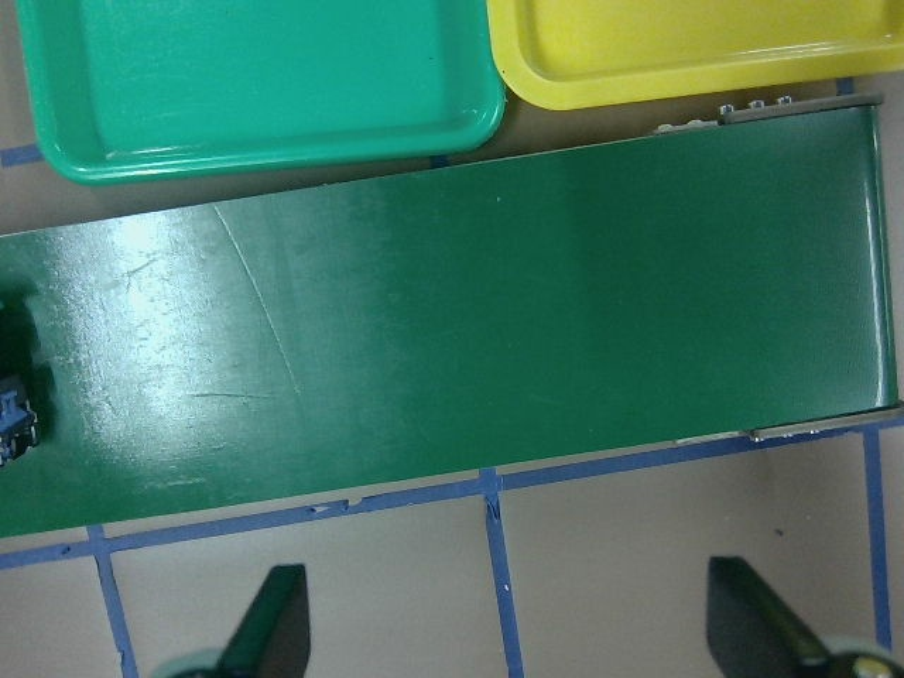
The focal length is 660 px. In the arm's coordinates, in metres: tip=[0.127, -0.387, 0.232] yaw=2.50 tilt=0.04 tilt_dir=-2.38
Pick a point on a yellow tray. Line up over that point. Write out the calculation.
Yellow tray: at (567, 52)
Spot straight below the gripper: (477, 431)
Error right in the image ≈ 0.056 m
Error up in the image ≈ 0.204 m
Image right, in the arm's axes = (cos(yaw), sin(yaw)) = (cos(2.50), sin(2.50)) = (-0.801, 0.598)
Image up, in the arm's axes = (-sin(yaw), cos(yaw)) = (-0.598, -0.801)
Move = error right · image right + error up · image up = 0.056 · (-0.801, 0.598) + 0.204 · (-0.598, -0.801) = (-0.167, -0.130) m
Target = tip + move = (0.127, -0.387) + (-0.167, -0.130) = (-0.040, -0.517) m
Distance to move = √((-0.167)² + (-0.130)²) = 0.212 m
Lined up to begin with (within 0.02 m)? 0.212 ≥ 0.02, so no
